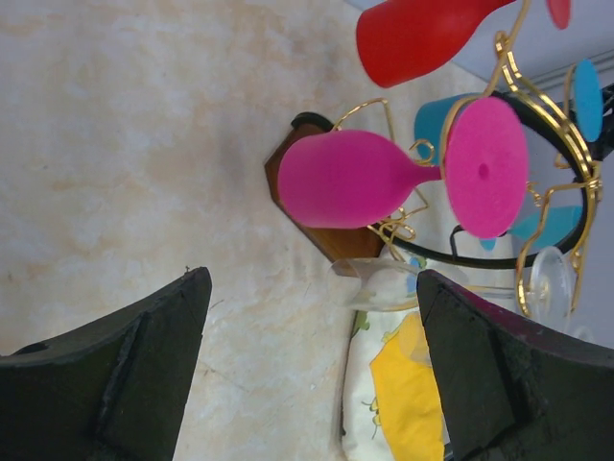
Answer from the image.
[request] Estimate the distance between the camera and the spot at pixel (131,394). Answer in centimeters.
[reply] Close to 8.7 cm.
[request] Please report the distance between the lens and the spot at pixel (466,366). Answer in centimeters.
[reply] Roughly 10.2 cm.
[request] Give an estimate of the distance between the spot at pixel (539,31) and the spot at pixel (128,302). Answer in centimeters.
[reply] Roughly 81.2 cm.
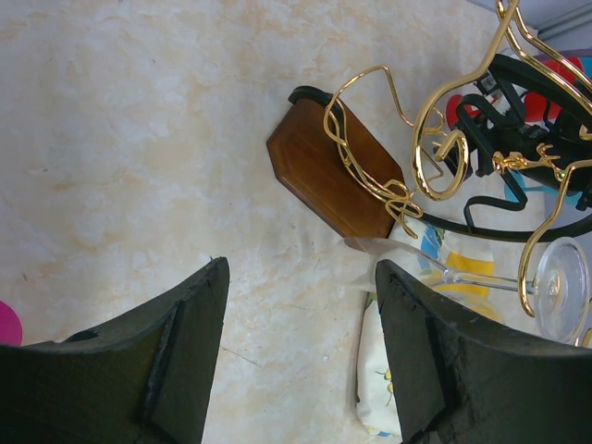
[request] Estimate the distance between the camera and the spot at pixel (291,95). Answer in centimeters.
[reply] Close to 42.4 cm.
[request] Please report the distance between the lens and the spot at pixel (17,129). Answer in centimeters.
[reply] Roughly 29.6 cm.
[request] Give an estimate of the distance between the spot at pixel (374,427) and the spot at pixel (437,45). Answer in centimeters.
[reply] Roughly 57.8 cm.
